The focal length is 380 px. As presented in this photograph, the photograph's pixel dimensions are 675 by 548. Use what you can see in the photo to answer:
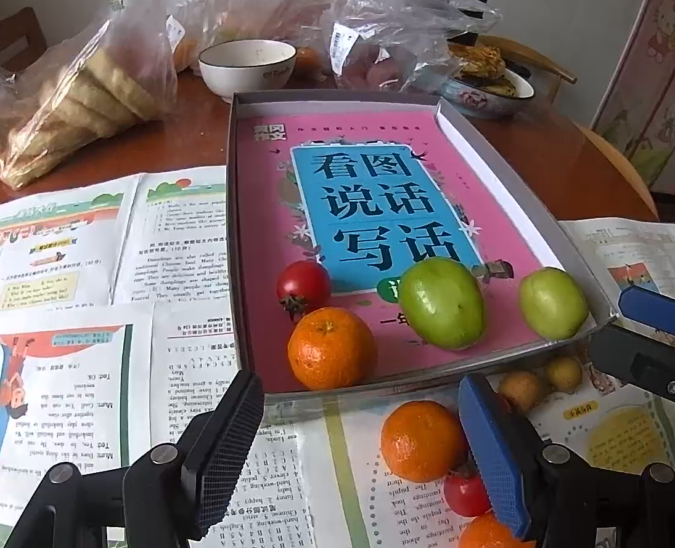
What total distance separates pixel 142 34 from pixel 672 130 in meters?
2.458

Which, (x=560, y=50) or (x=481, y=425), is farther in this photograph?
(x=560, y=50)

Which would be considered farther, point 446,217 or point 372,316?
point 446,217

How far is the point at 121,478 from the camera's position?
6.8 cm

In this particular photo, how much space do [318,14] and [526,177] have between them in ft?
1.095

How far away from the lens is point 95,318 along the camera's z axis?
20.6 cm

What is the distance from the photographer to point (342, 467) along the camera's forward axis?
168 millimetres

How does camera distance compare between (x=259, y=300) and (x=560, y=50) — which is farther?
(x=560, y=50)

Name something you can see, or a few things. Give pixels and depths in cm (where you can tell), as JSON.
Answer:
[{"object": "red tomato", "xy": [303, 286], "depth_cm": 19.8}, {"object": "orange mandarin", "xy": [331, 349], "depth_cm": 15.9}, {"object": "book", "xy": [373, 204], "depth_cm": 28.2}, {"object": "tray", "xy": [243, 204], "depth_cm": 26.9}, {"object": "newspaper", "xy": [34, 352]}]

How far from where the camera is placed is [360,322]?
6.78 inches

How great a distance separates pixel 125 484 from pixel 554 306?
0.708 feet

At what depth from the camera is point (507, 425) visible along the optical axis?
0.085 m

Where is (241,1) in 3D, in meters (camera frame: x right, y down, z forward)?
(-0.123, -0.332, 0.368)

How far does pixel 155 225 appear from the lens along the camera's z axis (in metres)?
0.263

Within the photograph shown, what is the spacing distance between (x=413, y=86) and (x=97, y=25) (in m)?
0.358

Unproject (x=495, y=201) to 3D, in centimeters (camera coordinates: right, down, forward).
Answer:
(13.7, -6.5, 30.9)

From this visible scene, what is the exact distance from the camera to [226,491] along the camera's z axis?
3.16 inches

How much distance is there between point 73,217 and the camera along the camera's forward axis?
261mm
